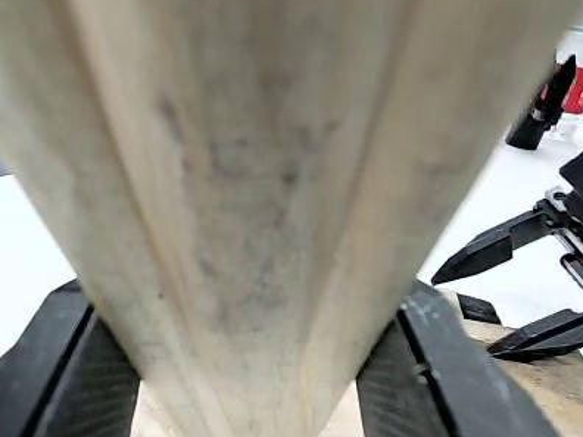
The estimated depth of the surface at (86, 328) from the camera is 62 mm.
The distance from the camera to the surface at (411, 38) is 37 mm.
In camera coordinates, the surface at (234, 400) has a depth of 82 mm.
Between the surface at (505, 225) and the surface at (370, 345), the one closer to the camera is the surface at (370, 345).
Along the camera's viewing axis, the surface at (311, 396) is 84 mm out.
